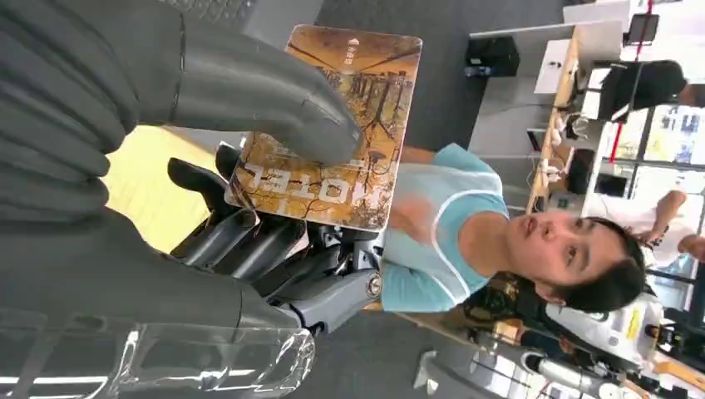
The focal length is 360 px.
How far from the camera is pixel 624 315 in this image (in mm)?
1431

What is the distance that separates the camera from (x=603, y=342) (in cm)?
144.2

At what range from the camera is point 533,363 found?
1.604m

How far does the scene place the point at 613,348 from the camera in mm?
1423

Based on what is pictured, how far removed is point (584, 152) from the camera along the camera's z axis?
2.393 m

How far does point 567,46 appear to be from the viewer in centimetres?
236.5

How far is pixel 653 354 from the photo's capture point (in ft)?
4.569

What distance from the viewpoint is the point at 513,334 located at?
1.862 meters

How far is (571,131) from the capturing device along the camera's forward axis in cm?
245.4
